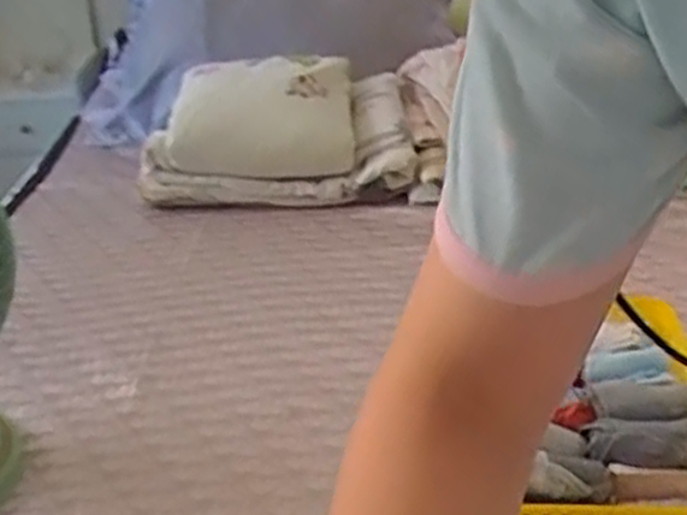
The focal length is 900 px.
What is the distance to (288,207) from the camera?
4.155 feet

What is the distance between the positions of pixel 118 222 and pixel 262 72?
1.081ft

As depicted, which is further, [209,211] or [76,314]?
[209,211]

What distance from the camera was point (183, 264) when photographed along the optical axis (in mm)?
1148

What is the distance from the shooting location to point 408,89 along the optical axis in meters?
1.390

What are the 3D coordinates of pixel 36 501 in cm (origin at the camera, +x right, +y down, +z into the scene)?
(-27.3, 21.7, 78.8)

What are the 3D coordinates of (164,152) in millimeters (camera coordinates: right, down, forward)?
(-253, -149, 1257)

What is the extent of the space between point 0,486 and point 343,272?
1.624ft

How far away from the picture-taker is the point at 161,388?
92.8 centimetres

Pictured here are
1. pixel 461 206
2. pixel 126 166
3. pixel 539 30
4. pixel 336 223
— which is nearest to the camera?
pixel 539 30

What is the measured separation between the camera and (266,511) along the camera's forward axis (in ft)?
2.544

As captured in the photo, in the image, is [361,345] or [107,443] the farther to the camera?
[361,345]

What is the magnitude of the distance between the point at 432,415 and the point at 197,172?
3.109ft

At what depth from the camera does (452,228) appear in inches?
13.98

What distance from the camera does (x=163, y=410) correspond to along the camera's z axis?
0.897 metres

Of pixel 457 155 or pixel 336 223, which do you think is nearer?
pixel 457 155

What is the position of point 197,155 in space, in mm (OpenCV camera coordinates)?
(-209, -146, 1278)

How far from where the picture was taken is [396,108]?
135.3 centimetres

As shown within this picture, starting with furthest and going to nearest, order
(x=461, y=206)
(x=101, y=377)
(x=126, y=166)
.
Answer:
(x=126, y=166) > (x=101, y=377) > (x=461, y=206)

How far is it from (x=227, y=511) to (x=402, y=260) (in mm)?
438

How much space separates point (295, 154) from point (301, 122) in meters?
0.059

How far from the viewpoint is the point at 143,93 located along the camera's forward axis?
4.876ft

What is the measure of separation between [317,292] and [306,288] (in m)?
0.020
